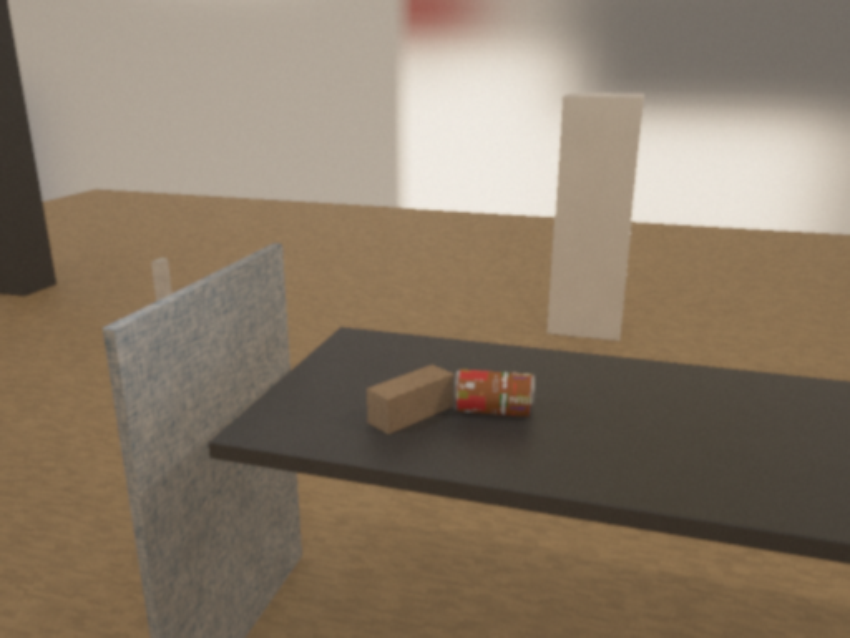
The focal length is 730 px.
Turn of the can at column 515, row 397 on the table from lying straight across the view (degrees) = 9
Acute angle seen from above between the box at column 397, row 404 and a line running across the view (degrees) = 43
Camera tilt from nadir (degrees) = 70
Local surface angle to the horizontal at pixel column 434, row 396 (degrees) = 90
